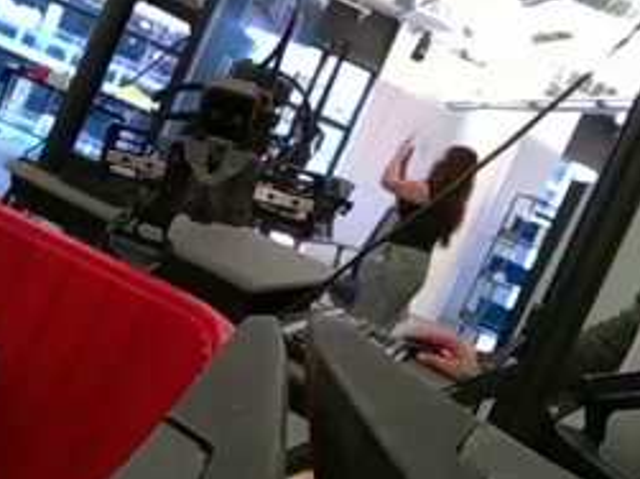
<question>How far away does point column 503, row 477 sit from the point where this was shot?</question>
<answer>0.068 meters</answer>
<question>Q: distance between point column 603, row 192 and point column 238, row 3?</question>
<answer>0.671 meters</answer>
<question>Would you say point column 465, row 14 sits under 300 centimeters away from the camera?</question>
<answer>no</answer>
